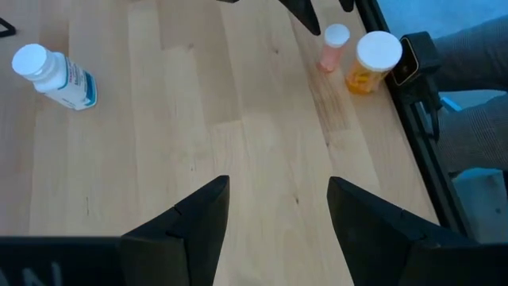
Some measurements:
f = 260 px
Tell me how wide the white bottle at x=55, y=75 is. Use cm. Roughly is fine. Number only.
5

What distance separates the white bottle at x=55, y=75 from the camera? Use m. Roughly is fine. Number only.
0.29

